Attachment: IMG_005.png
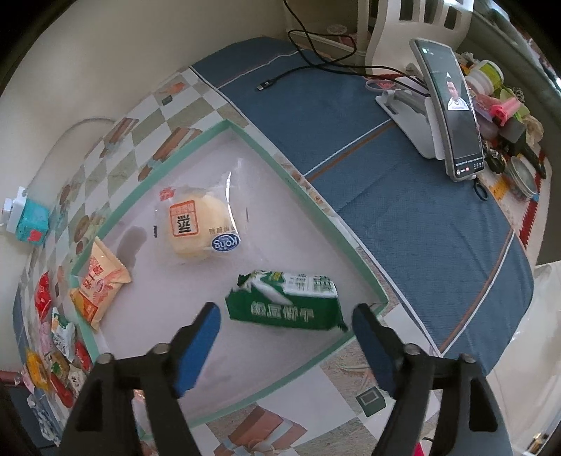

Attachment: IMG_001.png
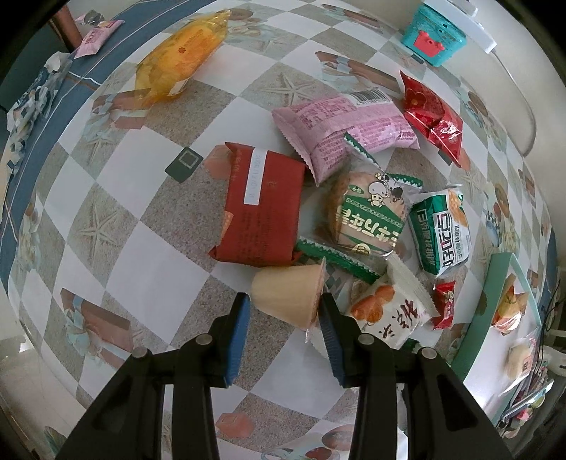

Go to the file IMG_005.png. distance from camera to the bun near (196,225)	145 millimetres
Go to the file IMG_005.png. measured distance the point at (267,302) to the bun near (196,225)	74 millimetres
